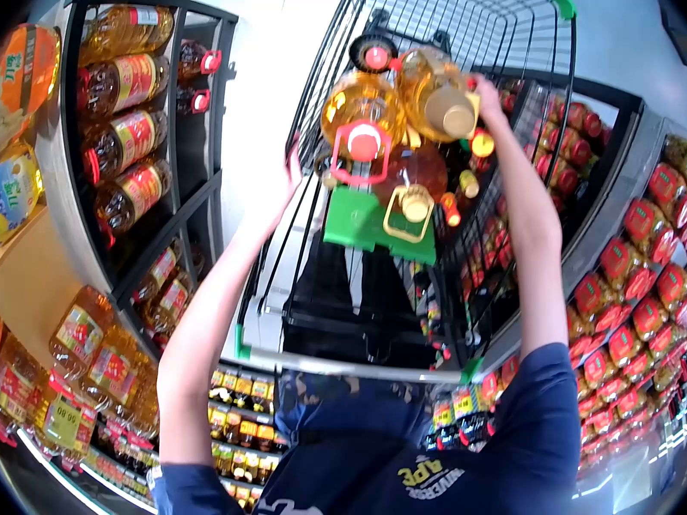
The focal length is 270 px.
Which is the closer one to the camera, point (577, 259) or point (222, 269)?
point (222, 269)

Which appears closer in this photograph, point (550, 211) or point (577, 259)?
point (550, 211)

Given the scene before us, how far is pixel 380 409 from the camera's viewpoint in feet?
1.392

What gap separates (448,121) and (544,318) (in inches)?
11.35

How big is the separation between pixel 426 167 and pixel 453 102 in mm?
166

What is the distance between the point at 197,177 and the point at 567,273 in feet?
4.194

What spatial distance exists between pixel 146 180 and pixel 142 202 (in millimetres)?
63

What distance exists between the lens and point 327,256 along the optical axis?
0.742 m

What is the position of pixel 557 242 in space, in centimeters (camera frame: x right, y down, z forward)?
(25.9, -1.8, 24.4)

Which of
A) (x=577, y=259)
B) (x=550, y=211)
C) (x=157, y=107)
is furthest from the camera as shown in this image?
(x=157, y=107)

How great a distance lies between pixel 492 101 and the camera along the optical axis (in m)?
0.378

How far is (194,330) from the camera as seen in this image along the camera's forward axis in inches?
9.84

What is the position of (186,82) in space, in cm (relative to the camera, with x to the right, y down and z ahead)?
(-58.0, -64.1, 68.3)

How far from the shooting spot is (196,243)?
1.210 m

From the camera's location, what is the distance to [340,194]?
0.601m

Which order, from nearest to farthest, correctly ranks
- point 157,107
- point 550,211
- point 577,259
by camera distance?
point 550,211, point 577,259, point 157,107

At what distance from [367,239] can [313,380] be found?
312 millimetres

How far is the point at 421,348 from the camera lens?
0.678 meters

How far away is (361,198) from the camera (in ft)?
1.967

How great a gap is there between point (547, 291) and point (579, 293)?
0.841 ft

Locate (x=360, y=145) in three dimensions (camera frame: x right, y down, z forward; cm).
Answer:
(2.4, -16.0, 35.5)

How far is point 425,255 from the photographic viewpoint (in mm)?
581
